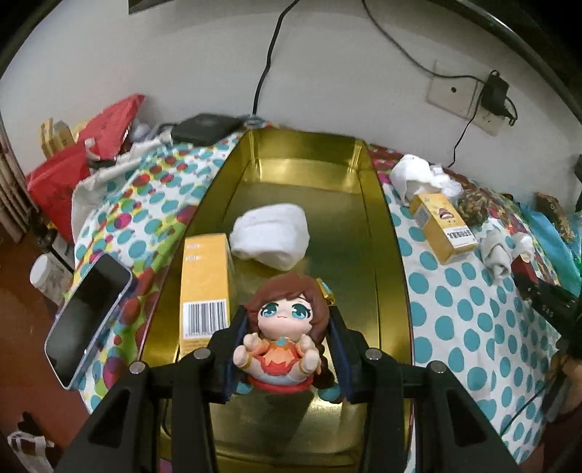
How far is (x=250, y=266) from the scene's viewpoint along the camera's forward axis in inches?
7.70

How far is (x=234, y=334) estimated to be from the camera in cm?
9.0

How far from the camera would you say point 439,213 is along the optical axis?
0.214m

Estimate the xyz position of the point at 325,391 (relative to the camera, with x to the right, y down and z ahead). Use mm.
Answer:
(19, 71, 96)

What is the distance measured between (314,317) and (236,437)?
11.2cm

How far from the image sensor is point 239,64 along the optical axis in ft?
0.975

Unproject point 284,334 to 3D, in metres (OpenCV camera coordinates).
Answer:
(-0.001, 0.037, 0.094)

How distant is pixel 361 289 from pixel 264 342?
0.122 metres

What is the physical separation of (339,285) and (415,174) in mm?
176

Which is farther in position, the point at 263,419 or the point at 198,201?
the point at 198,201

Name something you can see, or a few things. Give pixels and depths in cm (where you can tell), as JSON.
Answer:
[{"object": "orange-red dress", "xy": [280, 356], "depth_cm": 8.3}, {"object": "dark screen", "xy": [87, 316]}, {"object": "barcode", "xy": [205, 318], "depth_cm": 11.2}]

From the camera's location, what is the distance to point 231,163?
0.223m

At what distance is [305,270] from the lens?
19.8 cm

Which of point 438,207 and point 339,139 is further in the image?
point 339,139

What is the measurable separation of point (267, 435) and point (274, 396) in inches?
1.26

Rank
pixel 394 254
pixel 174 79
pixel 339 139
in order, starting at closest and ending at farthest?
pixel 394 254 → pixel 339 139 → pixel 174 79

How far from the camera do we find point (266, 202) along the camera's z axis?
248 mm

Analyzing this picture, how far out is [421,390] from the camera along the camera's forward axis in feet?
0.198
